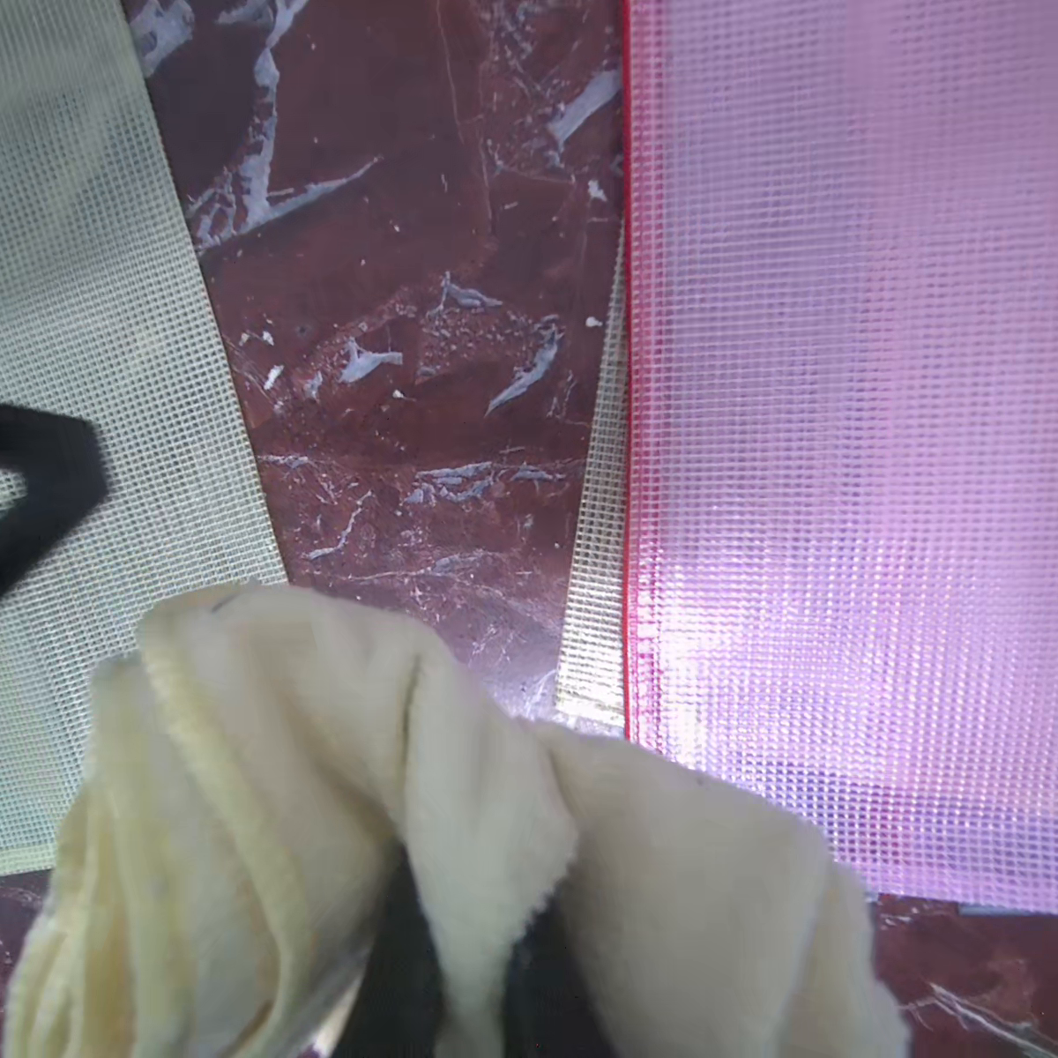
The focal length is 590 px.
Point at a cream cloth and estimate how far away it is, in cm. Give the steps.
Pixel: (292, 778)
Endpoints: (64, 821), (808, 821)
Apparent size = 808 − 64 = 744 px
Real size ≈ 11.1 cm
Distance from the camera = focal length × real size / apparent size = 590 × 11.1 / 744 = 8.8 cm
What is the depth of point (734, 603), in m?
0.21
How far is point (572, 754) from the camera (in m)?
0.09
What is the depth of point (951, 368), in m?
0.19
